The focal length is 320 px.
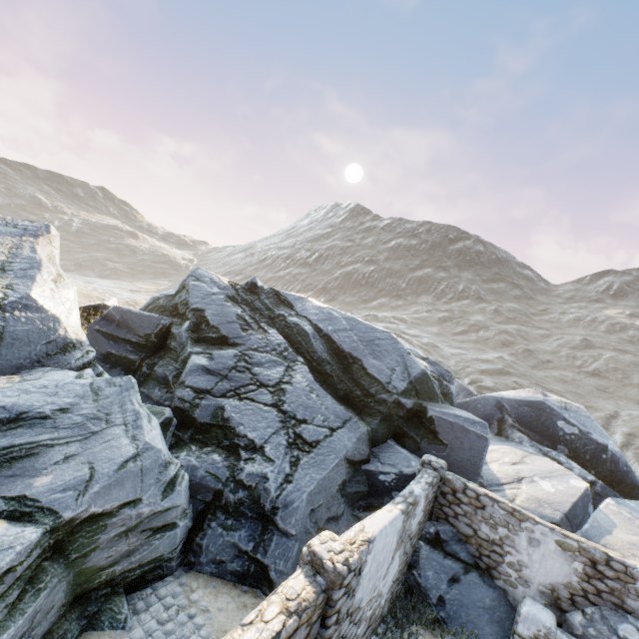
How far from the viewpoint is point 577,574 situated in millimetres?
7762

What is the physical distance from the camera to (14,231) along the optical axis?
12234 mm

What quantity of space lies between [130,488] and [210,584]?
325 cm

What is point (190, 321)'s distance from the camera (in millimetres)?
12562

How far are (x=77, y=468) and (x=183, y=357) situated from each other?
5.88 m

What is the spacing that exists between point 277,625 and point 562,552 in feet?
26.6

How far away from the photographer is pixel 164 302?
1596 centimetres

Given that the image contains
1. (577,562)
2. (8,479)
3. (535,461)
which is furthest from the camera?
(535,461)

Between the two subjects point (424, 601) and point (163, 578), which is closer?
point (163, 578)

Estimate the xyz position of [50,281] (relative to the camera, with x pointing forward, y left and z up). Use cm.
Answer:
(1062, 894, 128)

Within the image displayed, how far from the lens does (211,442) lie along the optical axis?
9109 mm

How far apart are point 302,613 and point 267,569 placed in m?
4.27

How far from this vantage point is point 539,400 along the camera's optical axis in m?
16.5

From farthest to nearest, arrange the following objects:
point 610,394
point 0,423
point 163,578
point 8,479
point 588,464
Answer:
point 610,394 → point 588,464 → point 163,578 → point 0,423 → point 8,479

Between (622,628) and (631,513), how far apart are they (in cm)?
576

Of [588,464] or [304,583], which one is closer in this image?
[304,583]

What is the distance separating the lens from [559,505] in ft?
33.8

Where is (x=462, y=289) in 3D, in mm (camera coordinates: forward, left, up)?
(76750, -34418, 7315)

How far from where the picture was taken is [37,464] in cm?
594

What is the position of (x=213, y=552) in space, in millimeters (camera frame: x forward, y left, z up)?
(7656, 2548, -5587)

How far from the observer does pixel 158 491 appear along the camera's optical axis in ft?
21.6

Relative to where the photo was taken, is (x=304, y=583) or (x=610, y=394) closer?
(x=304, y=583)

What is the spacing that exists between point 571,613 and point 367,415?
694cm
